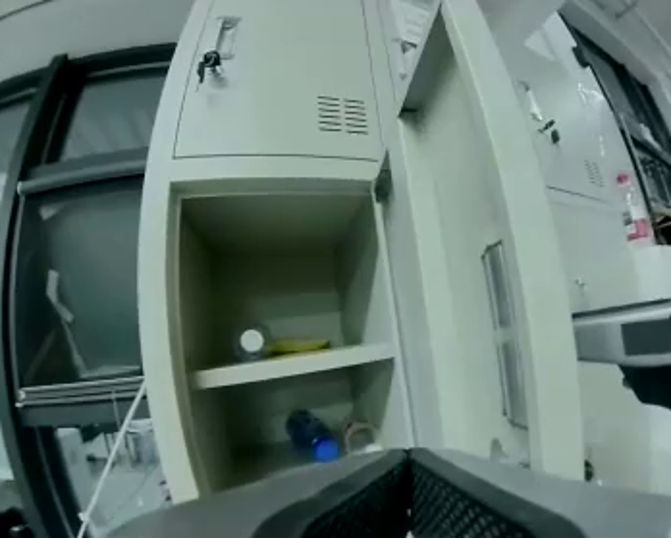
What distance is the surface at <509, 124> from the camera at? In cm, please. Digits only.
10.0

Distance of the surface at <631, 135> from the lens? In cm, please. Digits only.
196.8

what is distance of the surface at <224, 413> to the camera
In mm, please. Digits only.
607

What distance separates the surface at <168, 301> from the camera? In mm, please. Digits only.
292

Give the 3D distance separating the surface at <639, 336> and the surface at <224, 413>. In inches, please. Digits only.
28.2

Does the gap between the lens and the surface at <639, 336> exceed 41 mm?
yes

